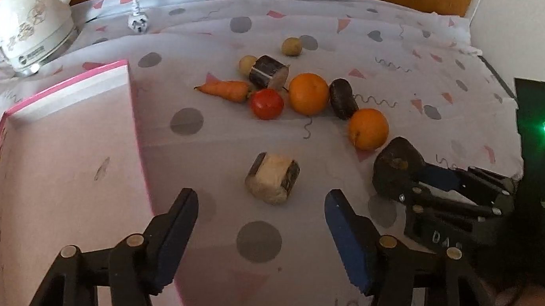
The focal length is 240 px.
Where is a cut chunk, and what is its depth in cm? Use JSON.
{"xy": [272, 176], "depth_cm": 15.3}
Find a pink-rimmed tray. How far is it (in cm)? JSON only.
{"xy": [64, 92], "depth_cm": 20.3}
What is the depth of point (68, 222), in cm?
13.4
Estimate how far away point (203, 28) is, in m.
0.304
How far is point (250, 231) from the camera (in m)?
0.154
